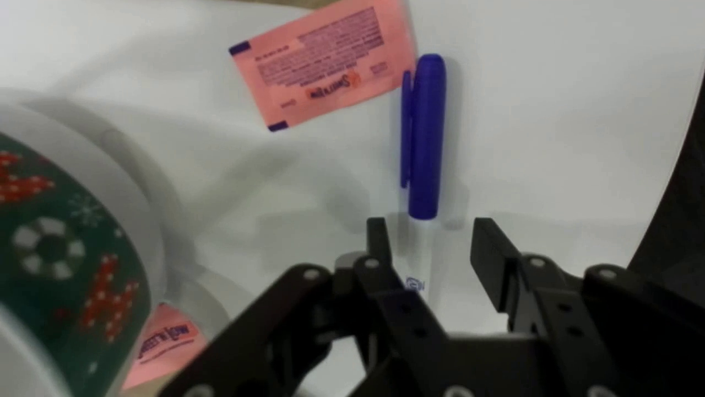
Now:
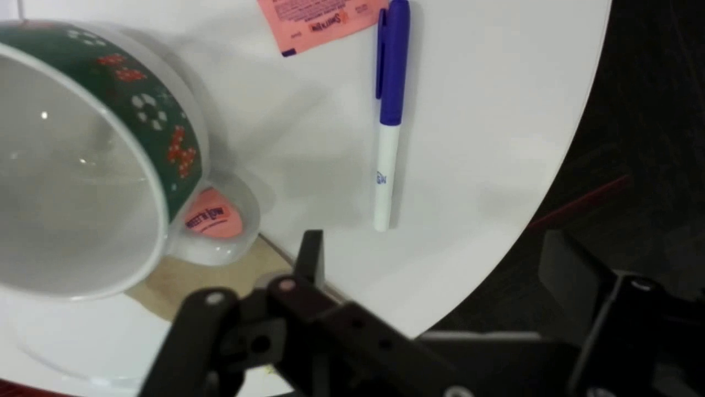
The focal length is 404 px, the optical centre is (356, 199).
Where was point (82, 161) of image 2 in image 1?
out of view
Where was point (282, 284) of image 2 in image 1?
on the gripper
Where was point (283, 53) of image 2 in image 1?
[270, 127]
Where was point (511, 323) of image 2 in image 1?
hidden
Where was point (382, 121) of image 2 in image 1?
[412, 214]
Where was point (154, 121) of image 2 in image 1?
[58, 265]
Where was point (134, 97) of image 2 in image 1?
[21, 229]
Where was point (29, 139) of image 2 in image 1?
out of view
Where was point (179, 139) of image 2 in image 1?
[108, 279]
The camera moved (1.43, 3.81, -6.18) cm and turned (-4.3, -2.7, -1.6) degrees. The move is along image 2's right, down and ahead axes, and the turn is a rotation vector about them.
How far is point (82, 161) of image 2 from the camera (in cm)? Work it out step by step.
Same point in image 1: out of view, so can't triangulate
Depth ≈ 23.4 cm
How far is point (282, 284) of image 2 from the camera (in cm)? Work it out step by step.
Same point in image 1: it moves with the camera, so can't triangulate
Depth ≈ 11.4 cm
